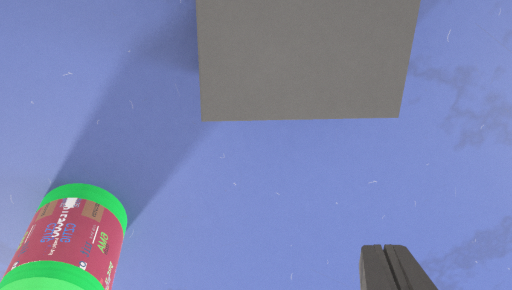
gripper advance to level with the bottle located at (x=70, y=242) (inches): 5
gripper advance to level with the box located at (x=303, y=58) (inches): 5
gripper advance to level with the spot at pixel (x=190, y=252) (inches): 7
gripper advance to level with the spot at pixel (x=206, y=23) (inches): 5
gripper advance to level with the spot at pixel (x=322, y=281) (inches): 7
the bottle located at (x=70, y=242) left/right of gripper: left
